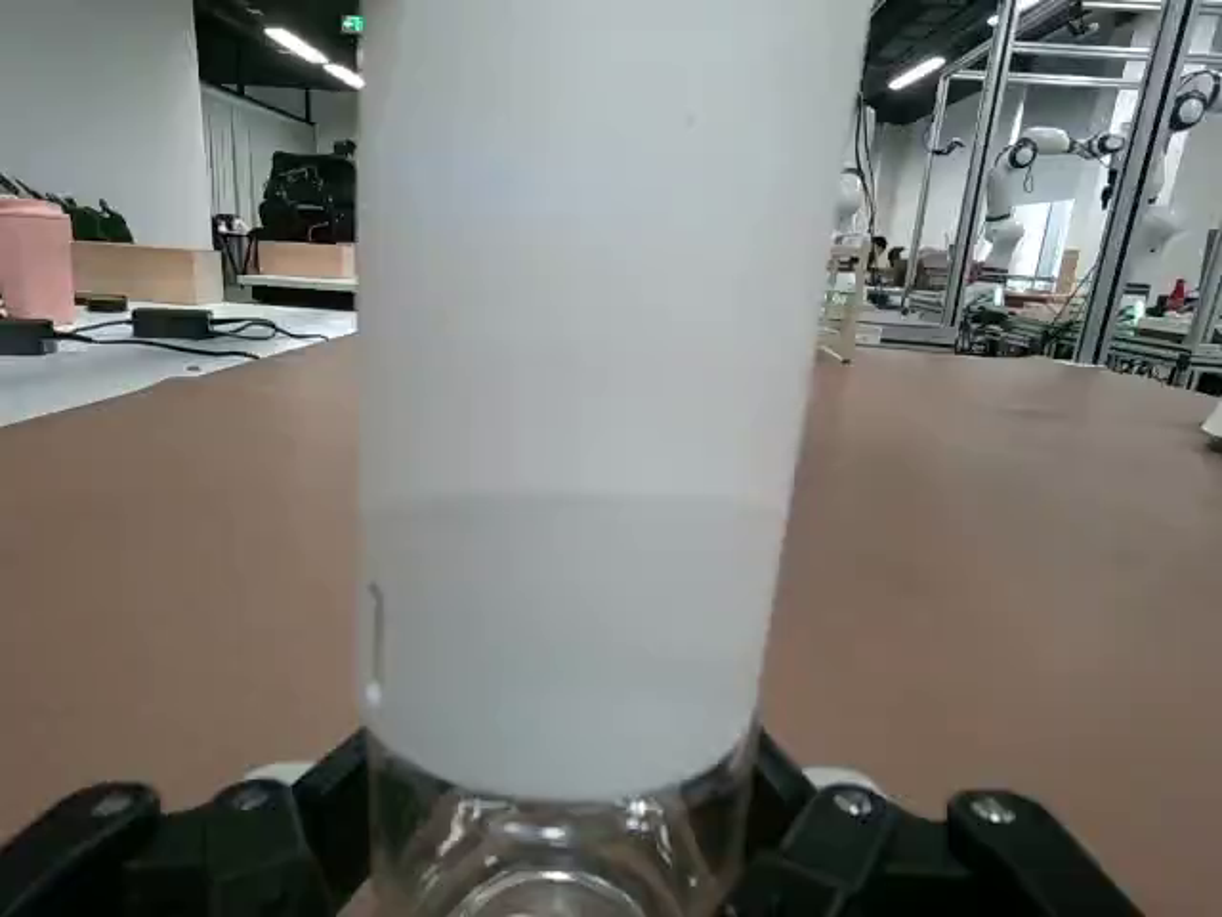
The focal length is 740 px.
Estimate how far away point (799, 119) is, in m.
0.080
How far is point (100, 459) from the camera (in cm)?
42.0
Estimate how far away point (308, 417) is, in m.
0.547
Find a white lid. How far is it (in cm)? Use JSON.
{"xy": [575, 383], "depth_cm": 8.1}
